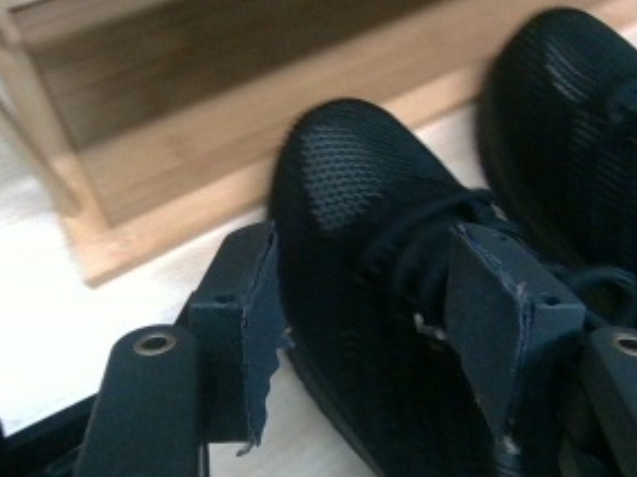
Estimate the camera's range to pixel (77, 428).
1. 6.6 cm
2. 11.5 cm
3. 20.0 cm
1
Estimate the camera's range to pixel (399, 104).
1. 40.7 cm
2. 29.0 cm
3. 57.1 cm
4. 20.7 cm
2
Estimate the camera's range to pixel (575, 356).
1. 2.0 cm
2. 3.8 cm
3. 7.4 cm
3
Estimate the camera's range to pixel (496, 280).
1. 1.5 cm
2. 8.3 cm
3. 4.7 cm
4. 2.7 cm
2
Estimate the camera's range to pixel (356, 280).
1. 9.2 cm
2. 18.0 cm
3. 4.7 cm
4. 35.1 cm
2
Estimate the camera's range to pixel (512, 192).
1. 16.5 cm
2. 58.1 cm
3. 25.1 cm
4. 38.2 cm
3
